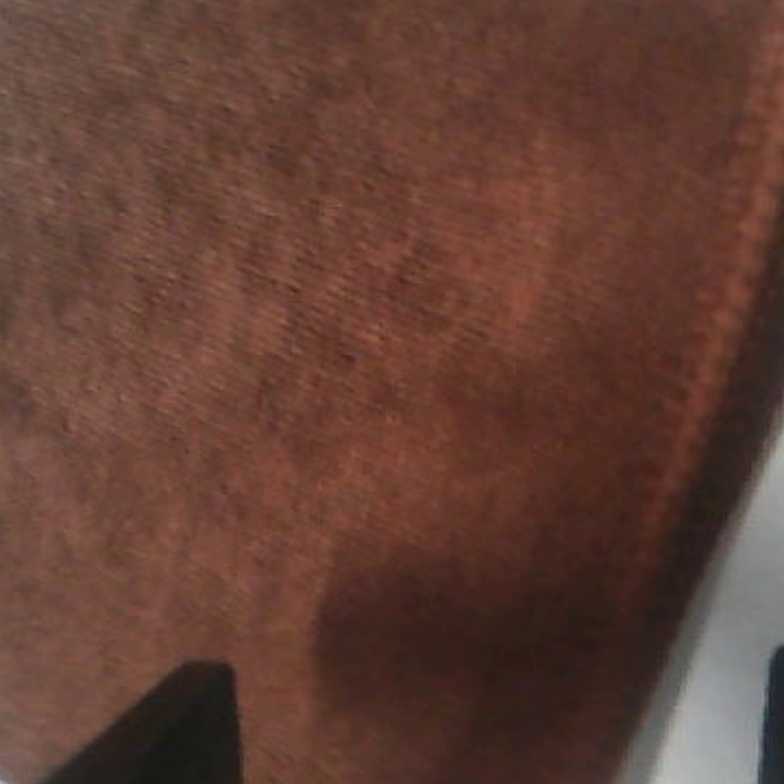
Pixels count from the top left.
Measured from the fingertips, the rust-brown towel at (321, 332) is 0.050 m away.
